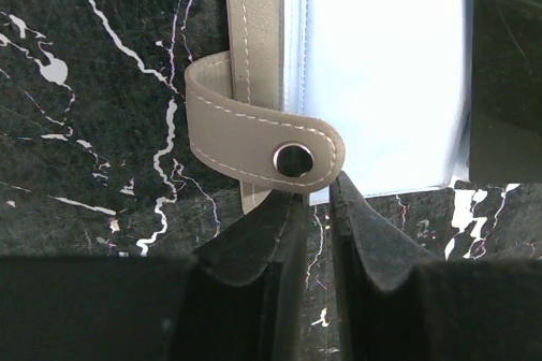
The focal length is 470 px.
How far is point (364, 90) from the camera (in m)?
0.134
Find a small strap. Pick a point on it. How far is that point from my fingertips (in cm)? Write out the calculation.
Where the fingertips would meet: pixel (316, 179), depth ≈ 14.9 cm
Small strap: pixel (239, 132), depth ≈ 10.9 cm
Forward = object depth - fingertip depth = 10.9 - 14.9 = -4.0 cm
Right of the fingertips ≈ -1.7 cm
Down from the fingertips ≈ -1.6 cm
Total distance = √(forward² + right² + down²) = √((-4.0)² + (-1.7)² + (-1.6)²) = 4.6 cm
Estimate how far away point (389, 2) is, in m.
0.120
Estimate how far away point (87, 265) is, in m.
0.034
